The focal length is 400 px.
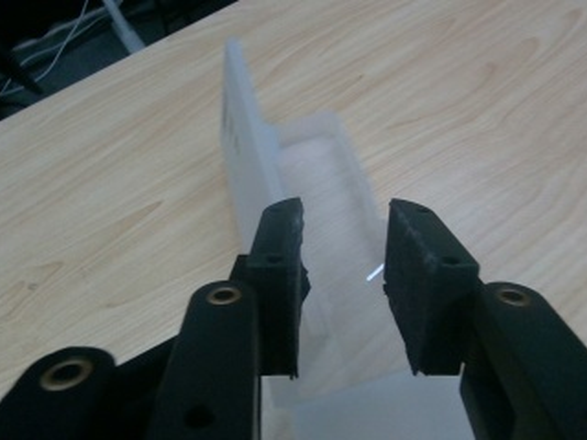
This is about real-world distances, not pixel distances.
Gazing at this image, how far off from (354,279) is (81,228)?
185 millimetres

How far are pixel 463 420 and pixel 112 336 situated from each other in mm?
180

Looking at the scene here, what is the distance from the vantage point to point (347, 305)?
0.664 ft

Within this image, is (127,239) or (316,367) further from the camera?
(127,239)

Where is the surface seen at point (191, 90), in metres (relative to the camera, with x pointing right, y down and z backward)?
(-0.083, -0.106, -0.331)

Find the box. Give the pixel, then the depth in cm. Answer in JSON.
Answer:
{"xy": [323, 173], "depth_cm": 25.4}

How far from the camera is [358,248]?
21.9cm

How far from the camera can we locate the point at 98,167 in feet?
0.98

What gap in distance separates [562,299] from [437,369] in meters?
0.14

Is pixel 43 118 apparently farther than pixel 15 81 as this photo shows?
No

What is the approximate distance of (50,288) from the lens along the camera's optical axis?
0.807 ft

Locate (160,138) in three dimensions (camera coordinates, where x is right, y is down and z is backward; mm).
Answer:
(-100, -62, -304)

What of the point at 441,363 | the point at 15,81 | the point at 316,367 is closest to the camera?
the point at 441,363

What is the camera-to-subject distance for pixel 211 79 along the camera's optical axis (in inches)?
13.16

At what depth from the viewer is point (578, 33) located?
0.928ft

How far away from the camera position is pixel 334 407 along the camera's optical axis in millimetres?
177

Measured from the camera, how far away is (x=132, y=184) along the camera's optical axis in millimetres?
283

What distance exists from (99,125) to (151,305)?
0.18m
